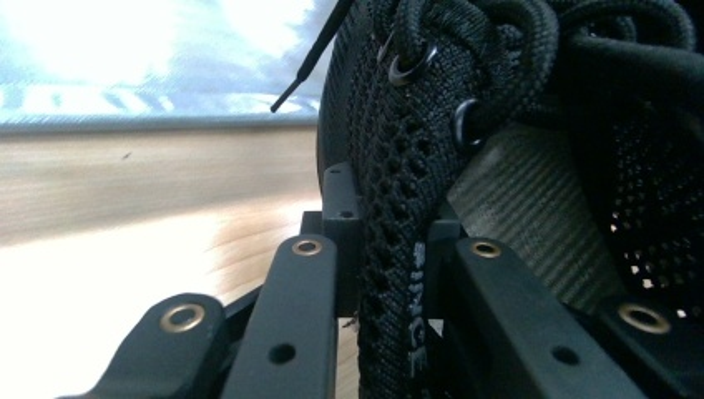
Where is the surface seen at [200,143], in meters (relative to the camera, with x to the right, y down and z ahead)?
(-0.087, -0.032, 0.204)

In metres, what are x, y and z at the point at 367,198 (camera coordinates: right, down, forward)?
(0.004, 0.000, 0.084)

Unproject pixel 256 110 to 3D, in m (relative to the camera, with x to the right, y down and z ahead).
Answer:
(-0.064, -0.060, 0.241)

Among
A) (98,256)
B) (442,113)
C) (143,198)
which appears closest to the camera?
(442,113)

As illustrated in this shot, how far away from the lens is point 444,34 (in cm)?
7.8

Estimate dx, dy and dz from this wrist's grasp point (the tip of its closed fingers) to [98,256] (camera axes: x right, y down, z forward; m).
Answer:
(-0.108, 0.028, 0.039)

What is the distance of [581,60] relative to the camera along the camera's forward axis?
0.079m

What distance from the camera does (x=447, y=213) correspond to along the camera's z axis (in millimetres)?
85

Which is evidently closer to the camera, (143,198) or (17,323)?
(17,323)

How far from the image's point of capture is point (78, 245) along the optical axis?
0.145 m

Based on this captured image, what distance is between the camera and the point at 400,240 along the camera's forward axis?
3.05 inches

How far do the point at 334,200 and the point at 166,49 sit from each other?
8.17 inches

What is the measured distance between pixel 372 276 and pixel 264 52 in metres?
0.257

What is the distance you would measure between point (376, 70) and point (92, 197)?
0.141 m

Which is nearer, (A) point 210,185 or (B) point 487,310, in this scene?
(B) point 487,310

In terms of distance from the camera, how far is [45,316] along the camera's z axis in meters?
0.127

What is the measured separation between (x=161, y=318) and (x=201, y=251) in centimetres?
11.6

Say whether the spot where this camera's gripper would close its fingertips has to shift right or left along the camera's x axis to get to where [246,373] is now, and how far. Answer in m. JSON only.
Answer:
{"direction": "left", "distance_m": 0.019}

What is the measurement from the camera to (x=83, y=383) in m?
0.122

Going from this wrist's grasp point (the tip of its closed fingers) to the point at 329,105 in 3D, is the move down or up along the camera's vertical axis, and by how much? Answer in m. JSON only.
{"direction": "up", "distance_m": 0.030}

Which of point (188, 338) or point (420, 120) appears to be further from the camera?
point (420, 120)

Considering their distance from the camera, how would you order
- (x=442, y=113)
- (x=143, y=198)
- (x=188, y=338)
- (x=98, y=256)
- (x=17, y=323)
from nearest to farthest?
(x=188, y=338)
(x=442, y=113)
(x=17, y=323)
(x=98, y=256)
(x=143, y=198)

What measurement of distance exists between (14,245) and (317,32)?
0.965ft

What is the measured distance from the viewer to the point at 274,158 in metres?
0.227

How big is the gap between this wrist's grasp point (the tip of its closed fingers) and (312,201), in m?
0.119

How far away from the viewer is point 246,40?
281 mm

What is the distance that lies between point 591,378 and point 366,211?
5.1cm
